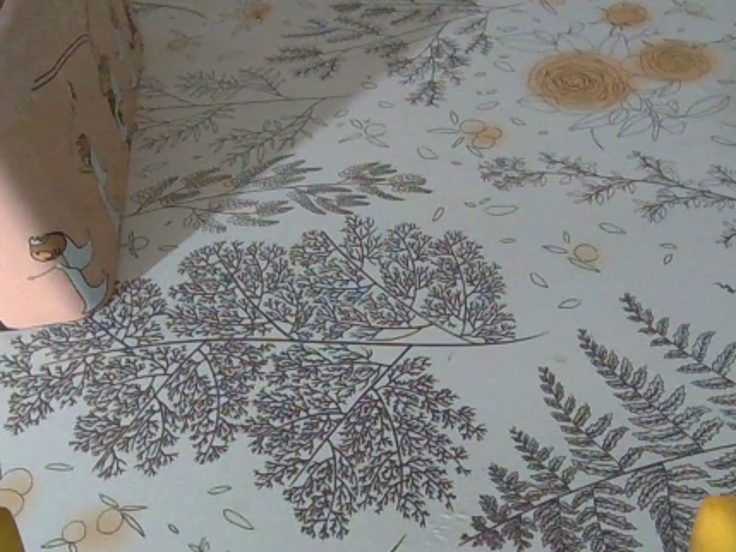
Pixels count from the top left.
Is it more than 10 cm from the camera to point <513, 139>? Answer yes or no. yes
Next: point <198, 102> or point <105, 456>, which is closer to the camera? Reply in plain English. It looks like point <105, 456> is nearer.
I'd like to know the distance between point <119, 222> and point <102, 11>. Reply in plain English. ~8.1 cm
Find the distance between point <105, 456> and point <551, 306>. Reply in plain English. It's about 13.5 cm.
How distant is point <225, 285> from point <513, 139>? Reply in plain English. The distance is about 12.0 cm.
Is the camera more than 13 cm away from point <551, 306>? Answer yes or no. yes
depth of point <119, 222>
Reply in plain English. Around 23.2 cm.
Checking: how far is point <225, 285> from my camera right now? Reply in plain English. 21.6 cm, roughly.
